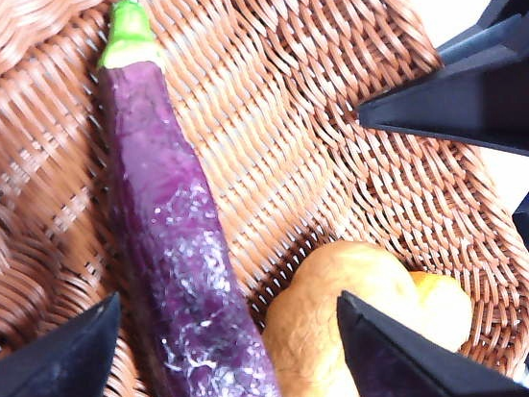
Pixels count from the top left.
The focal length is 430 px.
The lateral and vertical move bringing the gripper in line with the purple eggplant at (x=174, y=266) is 1 cm to the left and 2 cm up.
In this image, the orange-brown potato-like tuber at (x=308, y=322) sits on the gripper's right.
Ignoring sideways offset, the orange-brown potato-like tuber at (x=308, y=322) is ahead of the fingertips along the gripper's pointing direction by 1 cm.
